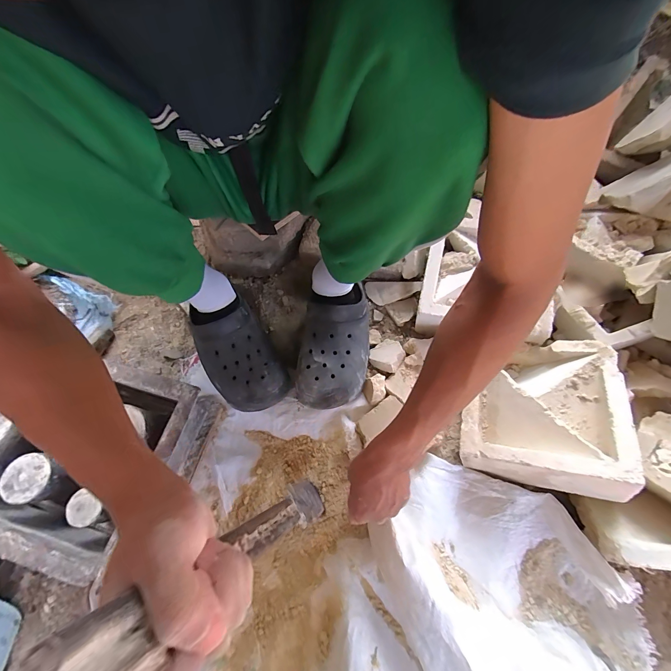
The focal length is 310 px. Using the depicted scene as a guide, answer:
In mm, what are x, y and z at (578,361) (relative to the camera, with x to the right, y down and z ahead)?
(355, 37, 455)

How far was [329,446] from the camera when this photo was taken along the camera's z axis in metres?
0.502

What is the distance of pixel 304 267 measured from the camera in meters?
0.645

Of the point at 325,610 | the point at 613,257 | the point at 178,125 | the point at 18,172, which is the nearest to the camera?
the point at 18,172

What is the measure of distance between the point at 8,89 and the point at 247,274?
0.500m

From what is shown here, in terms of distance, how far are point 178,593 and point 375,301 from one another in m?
0.522

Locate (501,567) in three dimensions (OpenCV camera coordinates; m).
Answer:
(0.237, 0.330, 0.444)

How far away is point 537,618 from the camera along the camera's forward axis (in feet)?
1.393

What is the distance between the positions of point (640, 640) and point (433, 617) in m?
0.291

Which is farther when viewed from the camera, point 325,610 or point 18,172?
point 325,610

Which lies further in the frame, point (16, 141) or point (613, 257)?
point (613, 257)

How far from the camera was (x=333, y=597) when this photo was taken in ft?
1.403

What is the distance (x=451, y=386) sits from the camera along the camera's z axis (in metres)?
0.301

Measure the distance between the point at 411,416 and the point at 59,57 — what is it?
14.09 inches

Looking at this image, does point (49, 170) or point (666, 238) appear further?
point (666, 238)

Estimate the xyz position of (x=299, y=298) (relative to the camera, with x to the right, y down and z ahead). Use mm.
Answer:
(-74, -74, 630)

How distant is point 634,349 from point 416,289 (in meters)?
0.413

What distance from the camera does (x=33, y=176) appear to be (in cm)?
18.2

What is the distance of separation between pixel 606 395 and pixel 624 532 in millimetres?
178

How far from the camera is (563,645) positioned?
0.410 m

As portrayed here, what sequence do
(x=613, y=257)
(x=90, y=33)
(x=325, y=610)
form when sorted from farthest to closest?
1. (x=613, y=257)
2. (x=325, y=610)
3. (x=90, y=33)

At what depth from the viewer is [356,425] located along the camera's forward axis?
0.508 metres

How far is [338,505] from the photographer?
1.578ft
